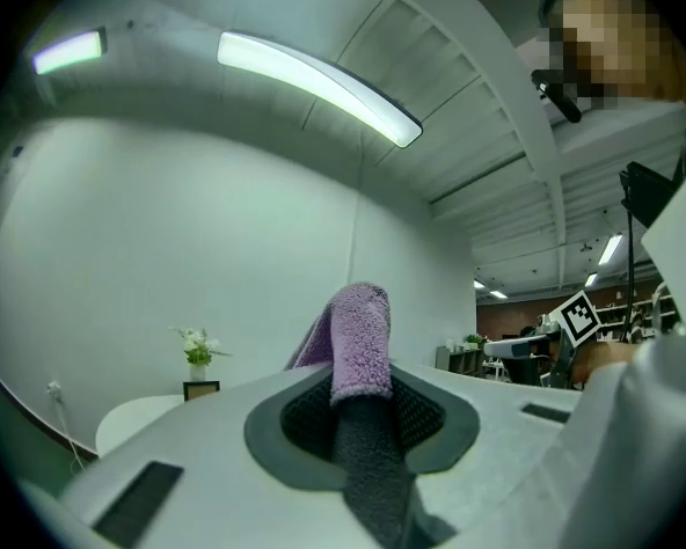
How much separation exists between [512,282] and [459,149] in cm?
403.2

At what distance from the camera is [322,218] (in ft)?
3.58

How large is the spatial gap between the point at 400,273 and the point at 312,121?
4.584 ft

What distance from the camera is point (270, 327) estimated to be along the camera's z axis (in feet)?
2.73

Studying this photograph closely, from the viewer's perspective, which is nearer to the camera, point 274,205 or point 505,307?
point 274,205

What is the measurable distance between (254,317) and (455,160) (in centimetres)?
190.1

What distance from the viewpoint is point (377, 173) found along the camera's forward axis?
56.48 inches

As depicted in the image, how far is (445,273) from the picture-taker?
5.368 ft

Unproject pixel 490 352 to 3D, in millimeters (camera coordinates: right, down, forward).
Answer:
(236, 127, 213)

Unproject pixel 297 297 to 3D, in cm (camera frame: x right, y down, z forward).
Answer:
(-24.7, 12.1, 92.5)

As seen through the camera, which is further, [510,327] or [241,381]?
[510,327]

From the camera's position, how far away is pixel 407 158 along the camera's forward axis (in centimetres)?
131.4

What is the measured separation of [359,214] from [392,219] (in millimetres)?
330

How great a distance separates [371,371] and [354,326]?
0.03 metres

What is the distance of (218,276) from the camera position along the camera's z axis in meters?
0.76

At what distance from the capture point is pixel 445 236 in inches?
70.18

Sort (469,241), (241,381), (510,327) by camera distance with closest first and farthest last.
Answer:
(241,381) → (469,241) → (510,327)

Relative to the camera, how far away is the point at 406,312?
1272 millimetres

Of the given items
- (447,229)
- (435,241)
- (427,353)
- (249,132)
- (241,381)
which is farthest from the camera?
(447,229)

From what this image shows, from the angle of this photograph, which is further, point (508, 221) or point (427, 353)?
point (508, 221)

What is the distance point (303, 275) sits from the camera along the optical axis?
96.2 centimetres

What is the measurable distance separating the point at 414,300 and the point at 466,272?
1.14 metres

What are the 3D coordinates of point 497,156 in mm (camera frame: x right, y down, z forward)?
(1287, -1011, 995)
